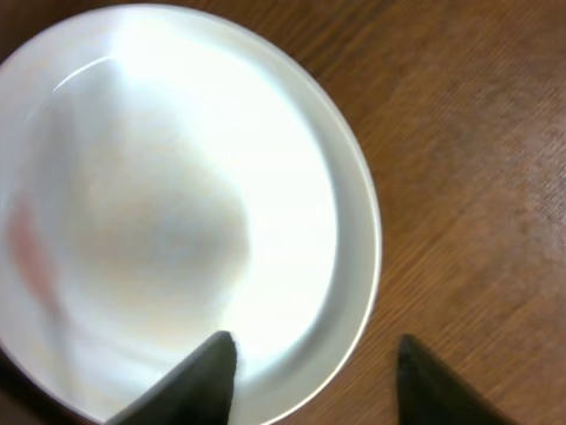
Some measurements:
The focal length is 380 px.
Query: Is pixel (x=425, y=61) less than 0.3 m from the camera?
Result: Yes.
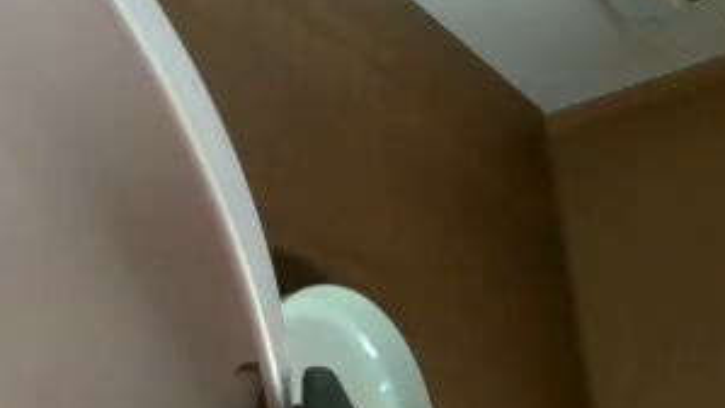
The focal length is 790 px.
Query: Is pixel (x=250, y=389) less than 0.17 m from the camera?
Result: Yes.
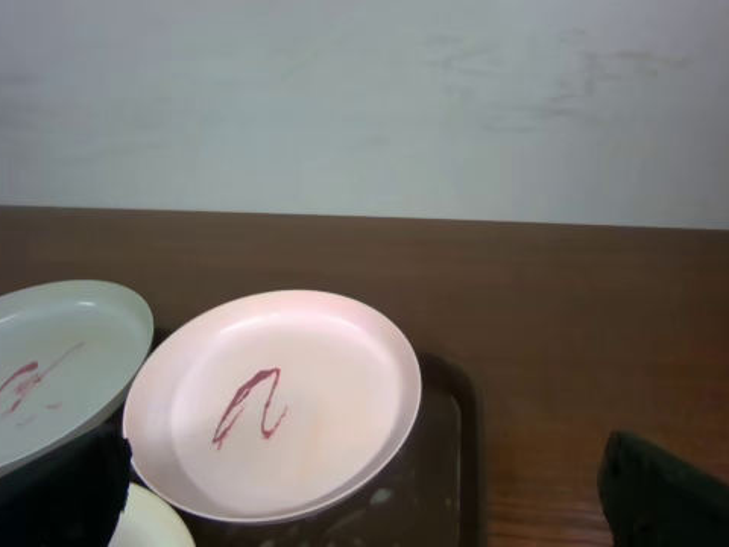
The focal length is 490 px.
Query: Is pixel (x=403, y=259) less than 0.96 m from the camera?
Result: Yes.
